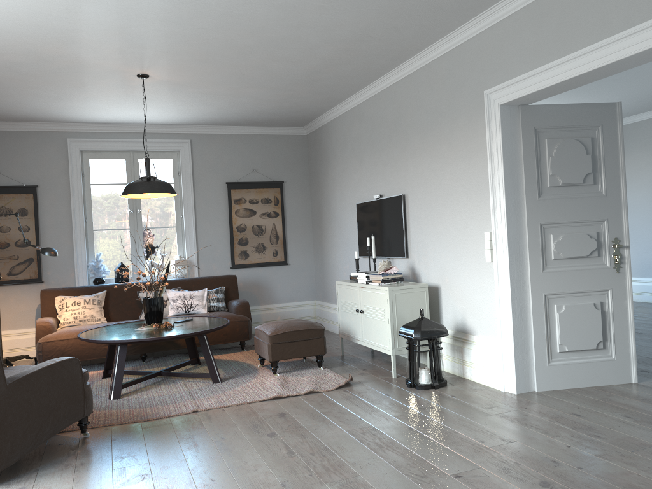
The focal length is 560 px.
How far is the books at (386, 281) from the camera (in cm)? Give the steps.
Edges: (370, 282), (403, 280)
Actual span ≈ 29.8 cm
Span in pixels = sqrt((403 - 370)^2 + (282 - 280)^2) = 33 px
Depth = focal length * actual span / span in pixels = 560 * 29.8 / 33 = 505.7 cm
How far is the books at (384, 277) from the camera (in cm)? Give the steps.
Edges: (369, 277), (402, 276)
Actual span ≈ 29.8 cm
Span in pixels = sqrt((402 - 369)^2 + (277 - 276)^2) = 33 px
Depth = focal length * actual span / span in pixels = 560 * 29.8 / 33 = 505.7 cm
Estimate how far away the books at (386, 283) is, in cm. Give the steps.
Edges: (368, 283), (402, 283)
Actual span ≈ 30.7 cm
Span in pixels = 402 - 368 = 34 px
Depth = focal length * actual span / span in pixels = 560 * 30.7 / 34 = 505.6 cm
